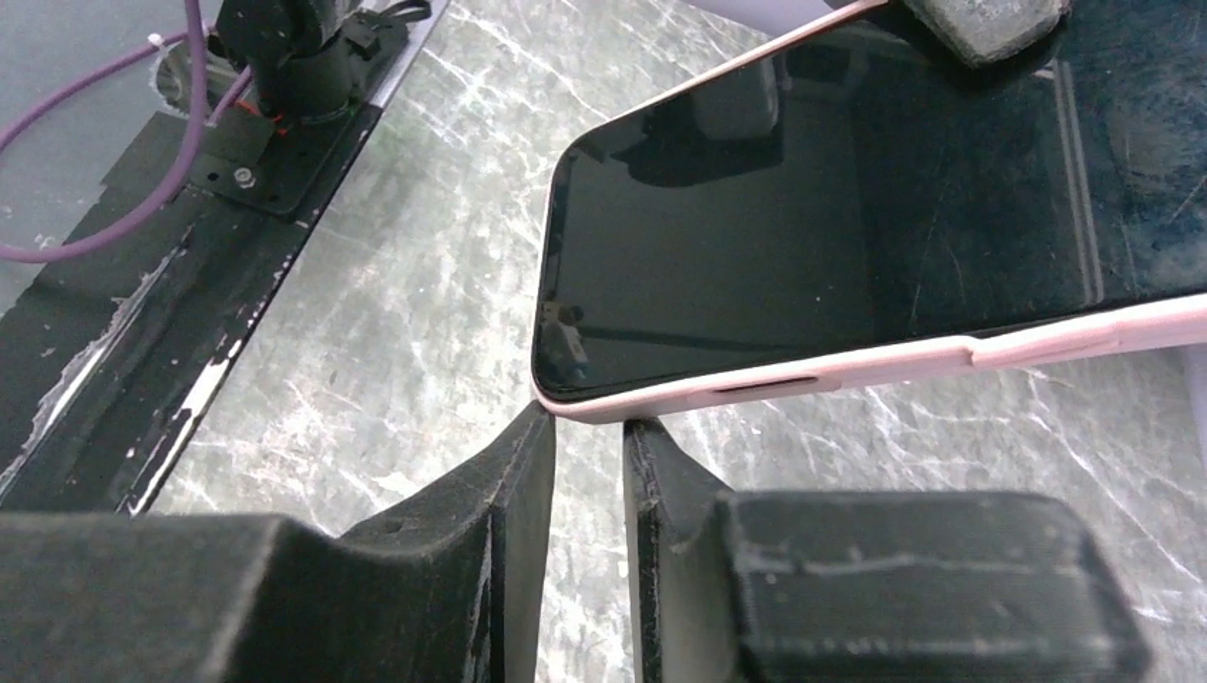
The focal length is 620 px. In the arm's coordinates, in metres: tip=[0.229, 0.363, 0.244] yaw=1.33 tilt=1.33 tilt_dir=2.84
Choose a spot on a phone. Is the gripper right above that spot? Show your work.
Phone: pixel (826, 212)
Going straight down, the gripper lands at: (590, 416)
Gap right in the image ≈ 0.030 m
Gap up in the image ≈ 0.018 m
Image right, in the arm's axes = (cos(yaw), sin(yaw)) = (cos(1.33), sin(1.33)) = (0.238, 0.971)
Image up, in the arm's axes = (-sin(yaw), cos(yaw)) = (-0.971, 0.238)
Move = gap right × image right + gap up × image up = 0.030 × (0.238, 0.971) + 0.018 × (-0.971, 0.238) = (-0.010, 0.033) m
New position = tip + move = (0.229, 0.363) + (-0.010, 0.033) = (0.219, 0.396) m
Length of the move = √((-0.010)² + 0.033²) = 0.034 m
Lined up (within 0.02 m)? 0.034 ≥ 0.02, so no
